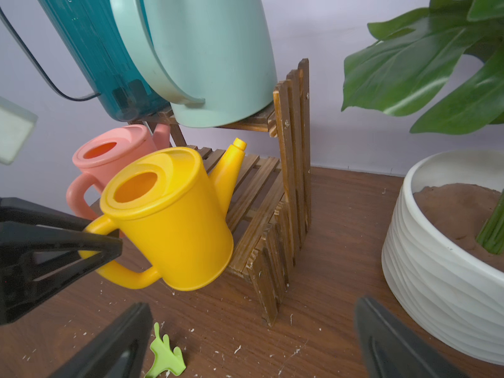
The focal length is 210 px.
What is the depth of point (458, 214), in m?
0.275
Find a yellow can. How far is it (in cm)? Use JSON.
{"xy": [169, 216], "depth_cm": 18.2}
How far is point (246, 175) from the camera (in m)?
0.363
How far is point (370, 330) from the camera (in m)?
0.082
